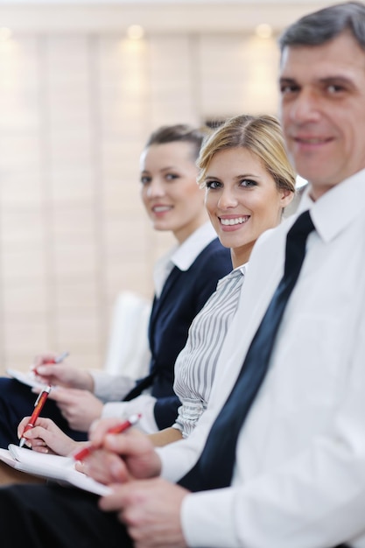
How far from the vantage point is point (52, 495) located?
1.11 metres

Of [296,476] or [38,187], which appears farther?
[38,187]

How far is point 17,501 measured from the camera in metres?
1.05

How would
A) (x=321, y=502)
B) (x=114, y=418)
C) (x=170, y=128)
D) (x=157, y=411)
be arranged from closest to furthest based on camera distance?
(x=321, y=502) → (x=114, y=418) → (x=157, y=411) → (x=170, y=128)

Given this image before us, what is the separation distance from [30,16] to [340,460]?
202 inches

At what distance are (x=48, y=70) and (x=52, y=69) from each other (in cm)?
3

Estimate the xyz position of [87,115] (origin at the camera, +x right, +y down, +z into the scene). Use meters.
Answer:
(-0.71, -1.19, 5.68)

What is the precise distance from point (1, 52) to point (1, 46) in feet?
0.15

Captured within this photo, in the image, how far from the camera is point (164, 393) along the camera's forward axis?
2.11m

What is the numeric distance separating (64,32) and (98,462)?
16.2ft

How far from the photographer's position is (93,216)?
5.74 metres

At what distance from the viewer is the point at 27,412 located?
6.88ft

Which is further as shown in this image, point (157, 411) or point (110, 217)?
point (110, 217)

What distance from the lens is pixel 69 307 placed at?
227 inches

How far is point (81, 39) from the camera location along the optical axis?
5617 millimetres

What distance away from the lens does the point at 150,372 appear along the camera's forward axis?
2.24m

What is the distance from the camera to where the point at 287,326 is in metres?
1.15

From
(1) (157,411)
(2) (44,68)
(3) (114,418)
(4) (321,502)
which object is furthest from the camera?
(2) (44,68)

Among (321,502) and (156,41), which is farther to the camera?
(156,41)

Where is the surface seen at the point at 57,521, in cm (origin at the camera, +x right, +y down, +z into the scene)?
(-18, 35, 107)

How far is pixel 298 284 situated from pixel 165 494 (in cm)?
37

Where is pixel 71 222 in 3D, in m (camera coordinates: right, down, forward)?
(-0.84, -0.39, 5.72)

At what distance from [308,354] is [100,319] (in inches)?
187
